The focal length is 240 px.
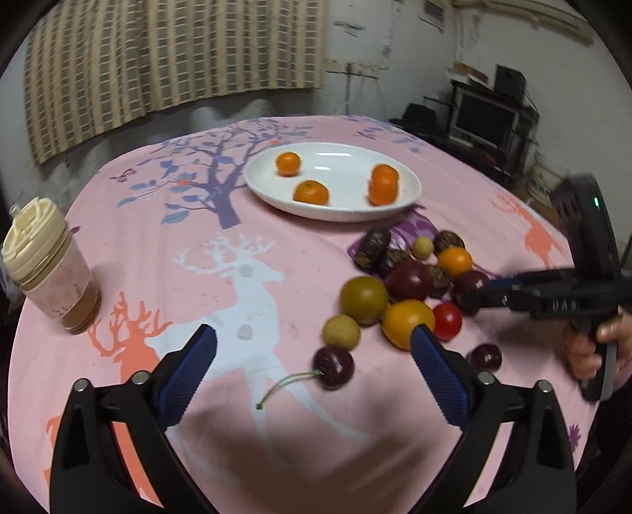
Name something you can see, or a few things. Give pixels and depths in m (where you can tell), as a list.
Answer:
- white plate (344, 158): 0.414 m
- curtain (166, 51)

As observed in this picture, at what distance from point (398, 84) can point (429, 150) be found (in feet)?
3.44

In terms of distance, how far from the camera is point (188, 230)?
0.27m

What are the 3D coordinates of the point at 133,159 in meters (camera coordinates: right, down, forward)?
(-0.454, -0.255, 0.452)

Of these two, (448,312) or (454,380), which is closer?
(454,380)

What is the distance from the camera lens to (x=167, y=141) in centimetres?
54.0

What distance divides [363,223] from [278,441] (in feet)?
0.79

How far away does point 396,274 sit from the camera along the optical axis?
18.5 centimetres

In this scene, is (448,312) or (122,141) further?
(122,141)

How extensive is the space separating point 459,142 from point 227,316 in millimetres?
1347

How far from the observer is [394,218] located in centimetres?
29.7

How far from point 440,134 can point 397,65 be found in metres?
0.51

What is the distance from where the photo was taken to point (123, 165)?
42.9cm

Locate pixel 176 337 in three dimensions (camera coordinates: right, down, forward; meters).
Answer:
(-0.109, 0.061, 0.165)

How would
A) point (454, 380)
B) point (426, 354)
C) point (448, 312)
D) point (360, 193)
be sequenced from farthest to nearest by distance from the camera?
point (360, 193), point (448, 312), point (426, 354), point (454, 380)

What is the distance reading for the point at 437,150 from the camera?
1.706 ft

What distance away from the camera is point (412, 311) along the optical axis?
0.523 ft

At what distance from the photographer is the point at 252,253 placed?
0.788 ft
